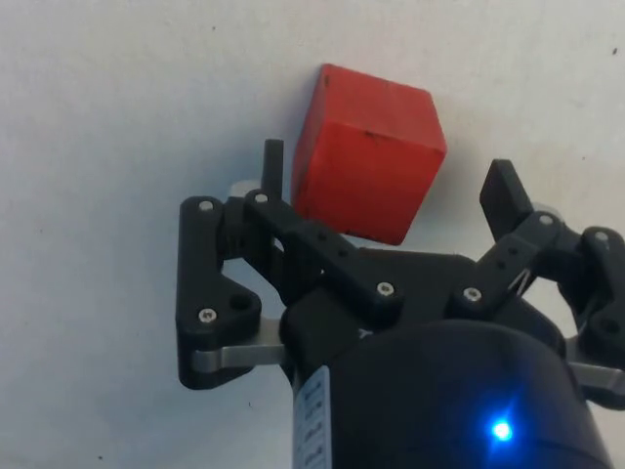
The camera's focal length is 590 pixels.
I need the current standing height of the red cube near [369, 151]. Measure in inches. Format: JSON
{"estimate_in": 2.0}

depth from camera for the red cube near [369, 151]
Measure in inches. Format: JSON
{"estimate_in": 8.6}

